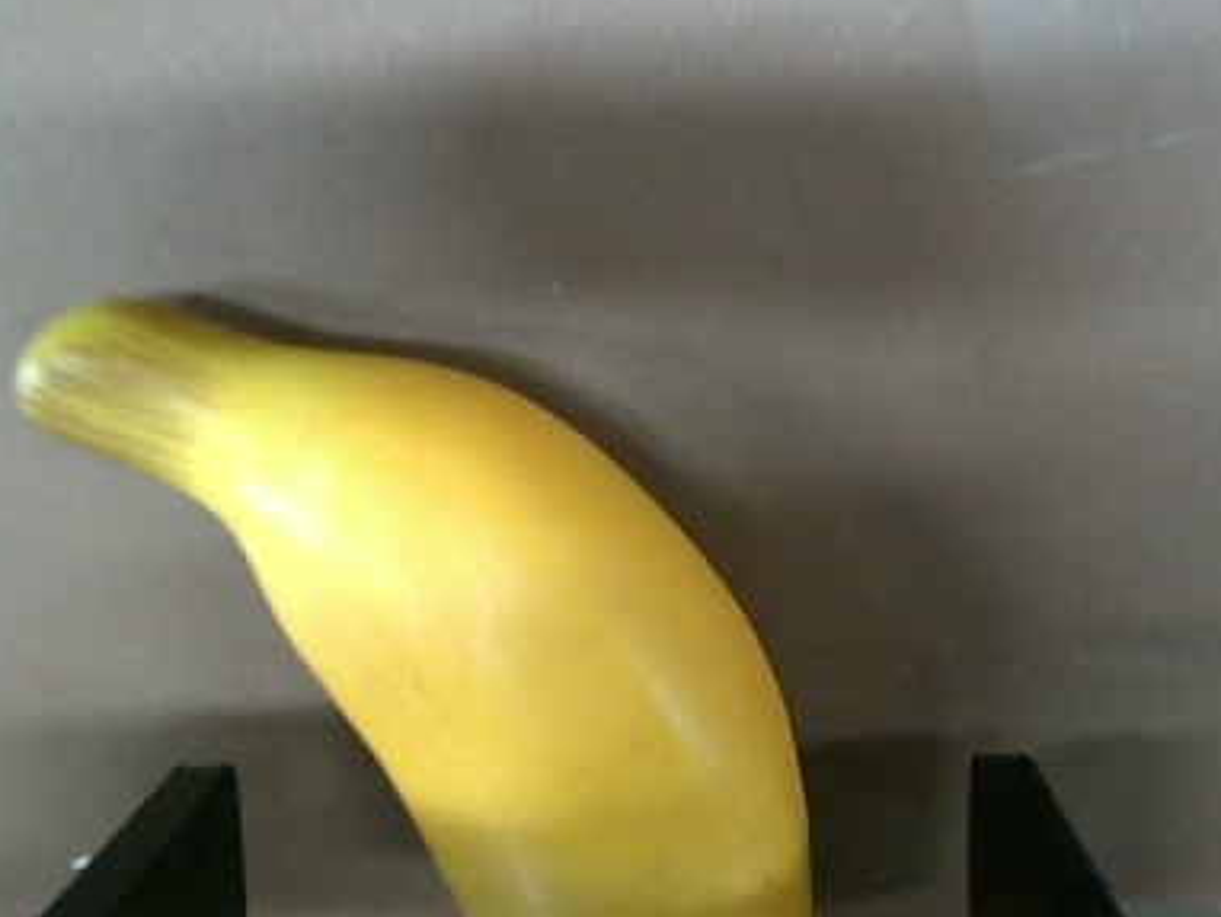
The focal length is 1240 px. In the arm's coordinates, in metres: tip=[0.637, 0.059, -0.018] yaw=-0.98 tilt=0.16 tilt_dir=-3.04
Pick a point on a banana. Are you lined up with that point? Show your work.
Banana: pixel (522, 634)
Going straight down, the gripper lands at: (613, 788)
Error right in the image ≈ -0.003 m
Error up in the image ≈ 0.043 m
Image right, in the arm's axes = (cos(yaw), sin(yaw)) = (cos(-0.98), sin(-0.98)) = (0.557, -0.830)
Image up, in the arm's axes = (-sin(yaw), cos(yaw)) = (0.830, 0.557)
Move = error right × image right + error up × image up = -0.003 × (0.557, -0.830) + 0.043 × (0.830, 0.557) = (0.034, 0.026) m
New position = tip + move = (0.637, 0.059) + (0.034, 0.026) = (0.671, 0.085) m
Length of the move = √(0.034² + 0.026²) = 0.043 m
Lined up (within 0.02 m)? 0.043 ≥ 0.02, so no
